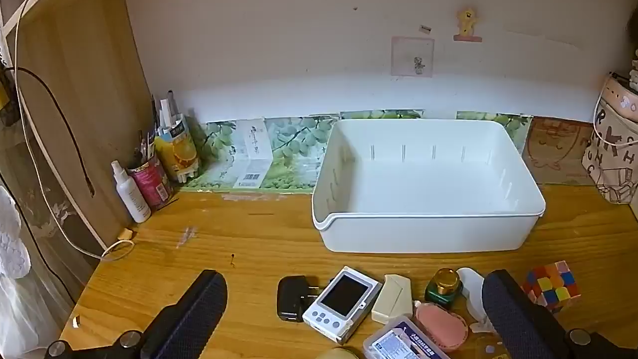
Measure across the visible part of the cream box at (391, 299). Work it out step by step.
Physical size ≈ 4.3 cm
Opposite edges: (378, 295), (413, 307)
Size in the image = sqrt((413 - 378)^2 + (307 - 295)^2) = 37 px
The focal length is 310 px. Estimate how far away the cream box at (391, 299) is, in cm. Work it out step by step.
Depth = focal length * physical size / size in the image = 310 * 4.3 / 37 = 36.0 cm
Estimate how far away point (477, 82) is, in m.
0.487
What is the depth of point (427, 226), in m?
0.367
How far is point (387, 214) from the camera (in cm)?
36.1
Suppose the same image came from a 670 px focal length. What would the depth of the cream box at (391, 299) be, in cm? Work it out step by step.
Depth = focal length * physical size / size in the image = 670 * 4.3 / 37 = 77.9 cm
